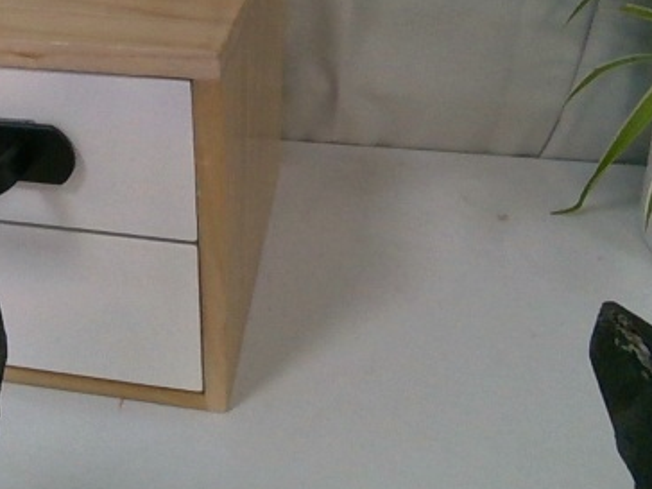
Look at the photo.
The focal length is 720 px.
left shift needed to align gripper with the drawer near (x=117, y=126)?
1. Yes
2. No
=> 1
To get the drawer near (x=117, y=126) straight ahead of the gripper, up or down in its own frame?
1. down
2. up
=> 1
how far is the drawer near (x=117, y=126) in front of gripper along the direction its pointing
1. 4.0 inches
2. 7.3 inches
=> 2
